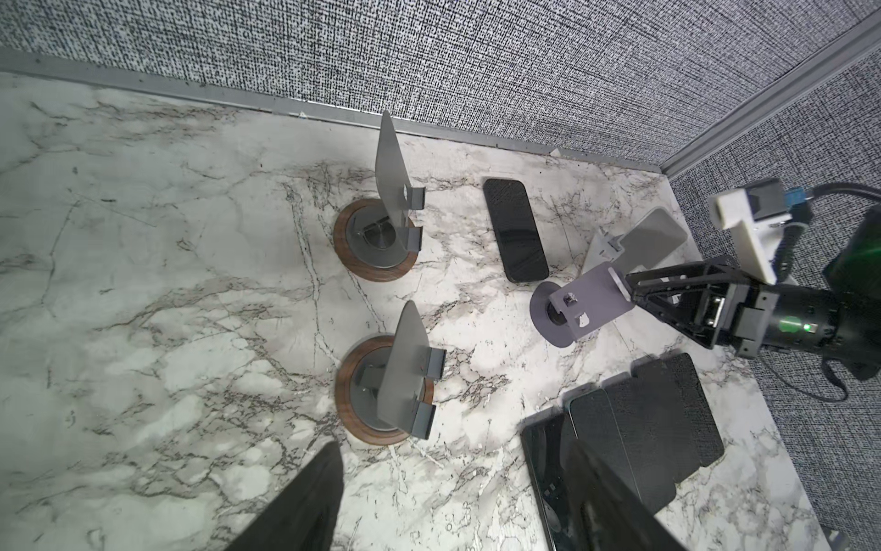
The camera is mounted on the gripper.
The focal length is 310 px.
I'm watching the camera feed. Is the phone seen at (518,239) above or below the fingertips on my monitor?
above
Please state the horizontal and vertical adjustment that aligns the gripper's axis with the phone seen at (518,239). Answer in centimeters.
right 9.7 centimeters; down 5.5 centimeters
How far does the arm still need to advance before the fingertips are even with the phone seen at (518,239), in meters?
0.346 meters
